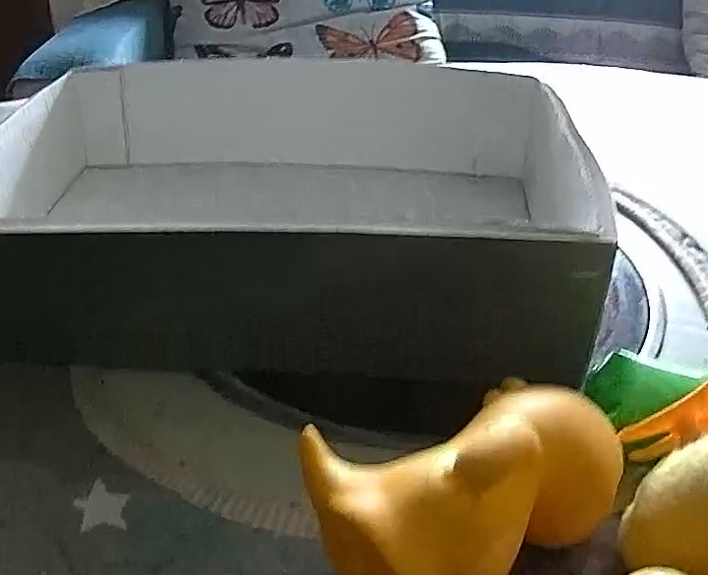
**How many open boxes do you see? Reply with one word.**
One

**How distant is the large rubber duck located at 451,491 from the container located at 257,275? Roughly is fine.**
around 115 millimetres

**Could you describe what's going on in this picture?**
An open, empty box with a white interior and a dark front sits on a patterned surface. In front of it is a smooth yellow-orange toy that looks like a rubber duck, with some green, orange and pale yellow items at the right edge. Behind the box is blue seating with a butterfly-print cushion.

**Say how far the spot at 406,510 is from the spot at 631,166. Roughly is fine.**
around 367 millimetres

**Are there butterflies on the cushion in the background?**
Yes, there are.

